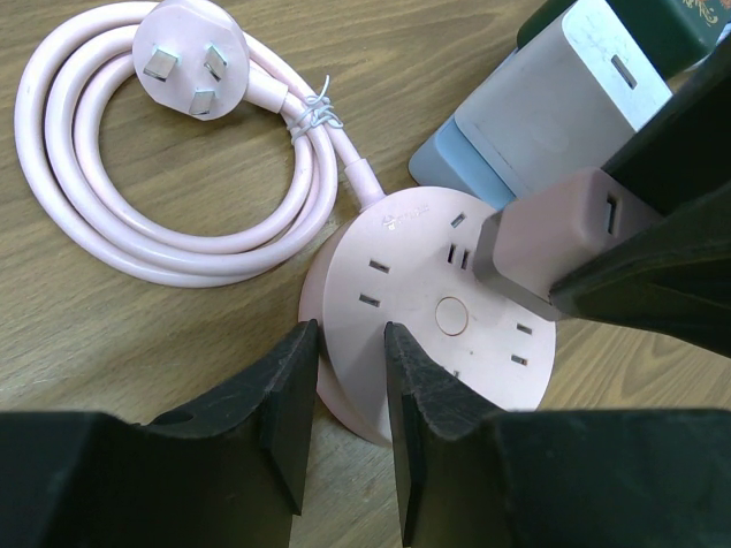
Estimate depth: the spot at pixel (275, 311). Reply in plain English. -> 168 mm from the camera.
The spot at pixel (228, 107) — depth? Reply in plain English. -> I'd say 161 mm.
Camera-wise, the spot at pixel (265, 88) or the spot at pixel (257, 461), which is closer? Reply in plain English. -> The spot at pixel (257, 461) is closer.
